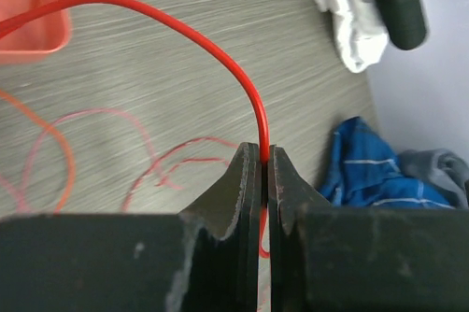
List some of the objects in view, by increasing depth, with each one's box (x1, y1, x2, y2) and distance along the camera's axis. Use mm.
pink cable: [21, 108, 180, 194], 257 mm
blue cloth: [319, 117, 451, 208], 445 mm

